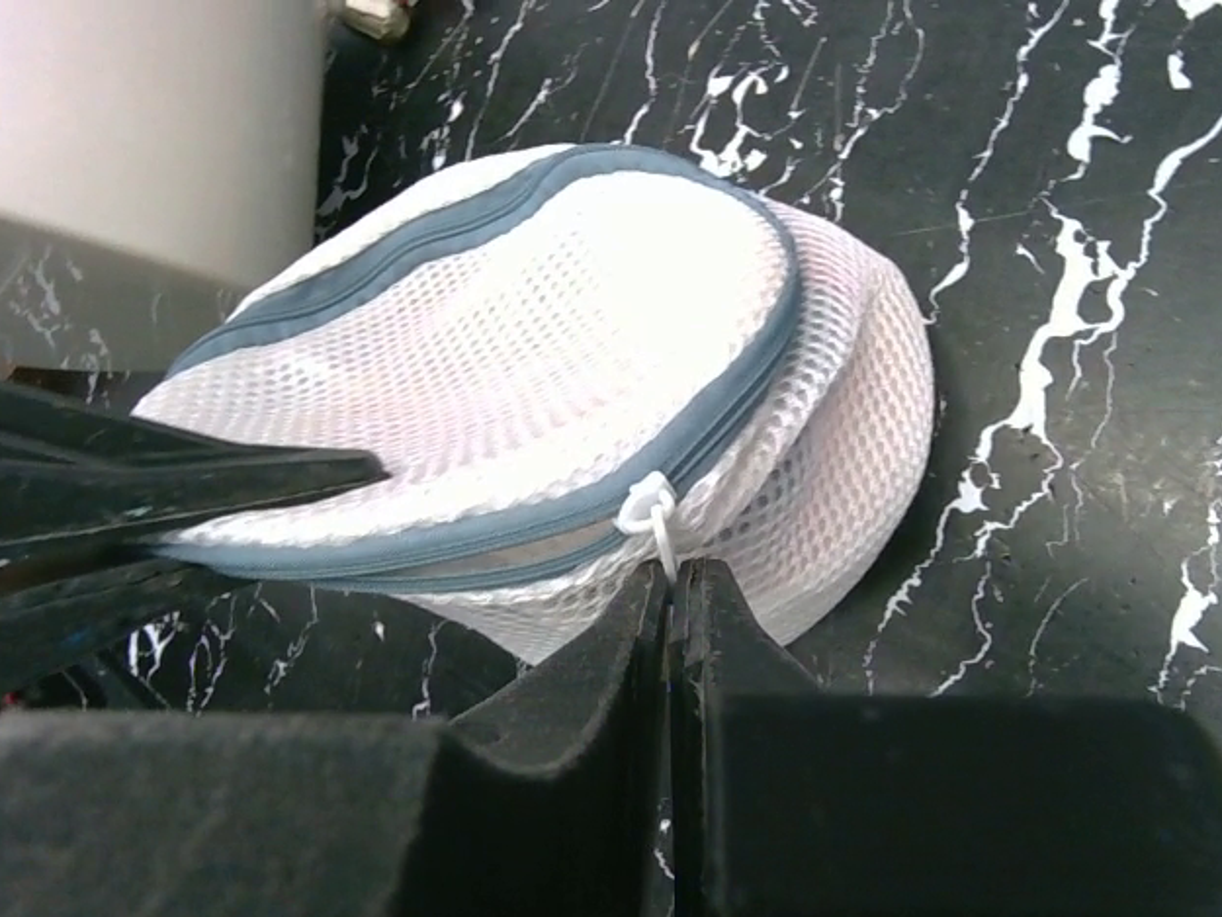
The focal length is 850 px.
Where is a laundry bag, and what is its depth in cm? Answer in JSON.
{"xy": [609, 347], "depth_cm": 17.6}
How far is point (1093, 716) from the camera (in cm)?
3.4
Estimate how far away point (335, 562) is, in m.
0.137
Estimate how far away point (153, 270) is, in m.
0.249
